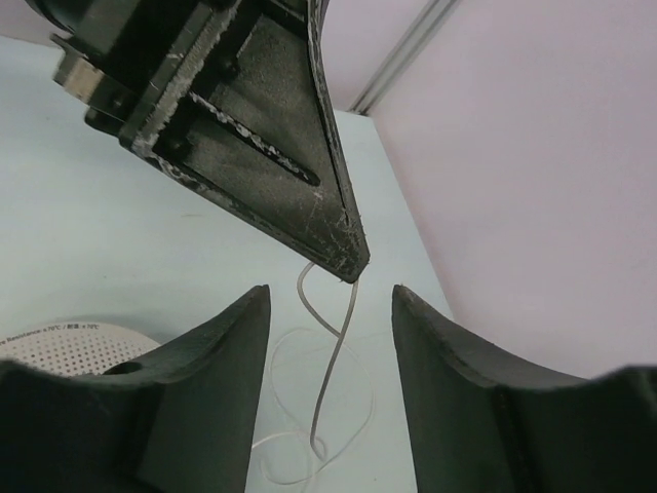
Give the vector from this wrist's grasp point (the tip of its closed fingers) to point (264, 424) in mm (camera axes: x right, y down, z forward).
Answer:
(-70, 165, 266)

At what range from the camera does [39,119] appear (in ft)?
1.48

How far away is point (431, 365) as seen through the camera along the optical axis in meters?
0.09

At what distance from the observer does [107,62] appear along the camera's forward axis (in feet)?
0.36

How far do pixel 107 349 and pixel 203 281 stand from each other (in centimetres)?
15.0

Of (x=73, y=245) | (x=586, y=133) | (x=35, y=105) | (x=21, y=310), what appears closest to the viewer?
(x=21, y=310)

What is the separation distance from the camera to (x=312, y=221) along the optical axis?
0.14m

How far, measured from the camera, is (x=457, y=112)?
650 mm

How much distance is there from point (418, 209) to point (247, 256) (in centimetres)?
34.5

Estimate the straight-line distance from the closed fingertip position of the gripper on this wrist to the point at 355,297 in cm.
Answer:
40.4

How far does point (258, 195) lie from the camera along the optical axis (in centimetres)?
13.8

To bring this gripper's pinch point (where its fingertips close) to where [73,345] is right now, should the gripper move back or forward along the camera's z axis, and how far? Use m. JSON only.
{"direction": "forward", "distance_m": 0.157}

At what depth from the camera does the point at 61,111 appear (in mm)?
469

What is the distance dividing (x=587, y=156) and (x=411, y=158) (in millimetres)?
300

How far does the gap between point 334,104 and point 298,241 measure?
0.73 metres

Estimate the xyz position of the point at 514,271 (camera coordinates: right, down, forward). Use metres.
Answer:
(0.259, 0.032, 0.571)

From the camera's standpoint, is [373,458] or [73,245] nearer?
[73,245]

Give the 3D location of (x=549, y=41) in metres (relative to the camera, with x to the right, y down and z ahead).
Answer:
(0.289, -0.277, 0.529)

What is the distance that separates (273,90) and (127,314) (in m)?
0.35

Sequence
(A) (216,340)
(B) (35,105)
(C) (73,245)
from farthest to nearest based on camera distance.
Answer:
1. (B) (35,105)
2. (C) (73,245)
3. (A) (216,340)

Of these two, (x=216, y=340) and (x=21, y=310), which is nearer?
(x=216, y=340)

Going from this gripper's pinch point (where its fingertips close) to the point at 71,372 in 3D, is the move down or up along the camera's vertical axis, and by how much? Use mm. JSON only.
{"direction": "down", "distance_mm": 76}

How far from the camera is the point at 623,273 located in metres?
0.46

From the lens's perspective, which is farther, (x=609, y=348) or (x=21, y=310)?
(x=609, y=348)

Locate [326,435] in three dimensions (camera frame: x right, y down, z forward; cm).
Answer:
(-0.7, 20.7, 44.3)

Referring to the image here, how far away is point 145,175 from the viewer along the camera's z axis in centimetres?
48.5

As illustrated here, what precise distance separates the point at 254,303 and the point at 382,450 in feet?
1.37
